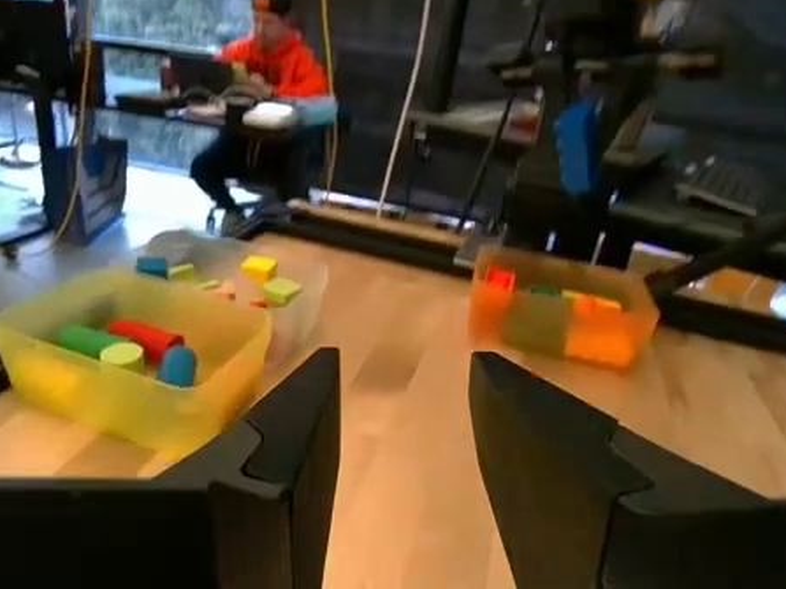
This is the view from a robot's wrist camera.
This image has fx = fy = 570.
<question>If a pan meant to centre the blue block at pixel (152, 264) went the wrong way, which edge of the view would the blue block at pixel (152, 264) drift toward, right or left?</question>
<answer>Left.</answer>
<question>Pushing it away from the image centre, which direction does the orange bin at pixel (567, 308) go: right or left?</question>
<answer>Right.</answer>
<question>Should the operator aim the camera further left or right to frame the blue block at pixel (152, 264) in the middle?</question>
<answer>Left.</answer>
